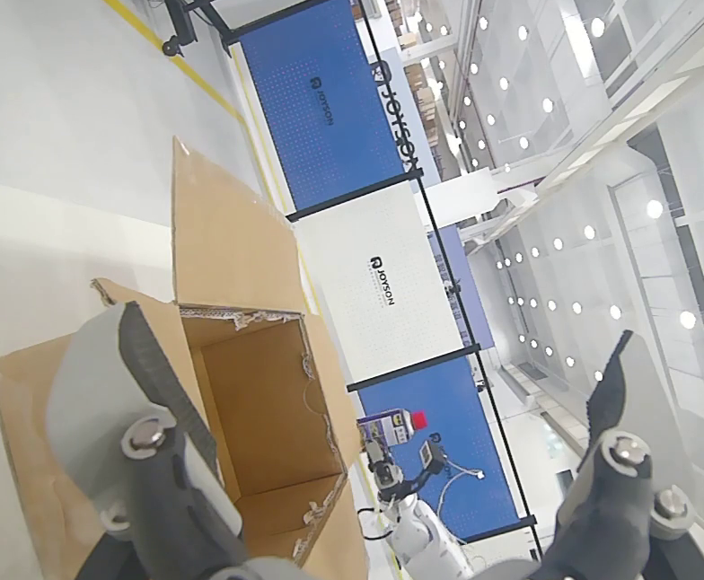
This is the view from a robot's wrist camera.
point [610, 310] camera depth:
241.4 inches
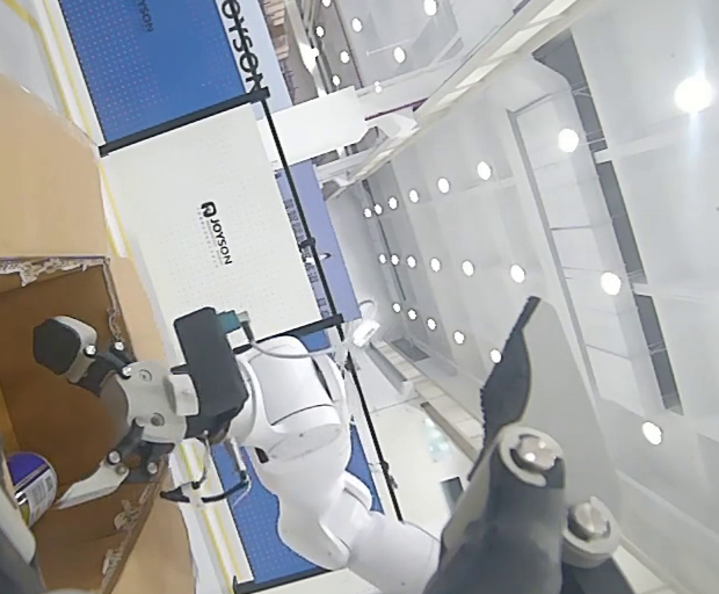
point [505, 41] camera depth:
206.4 inches
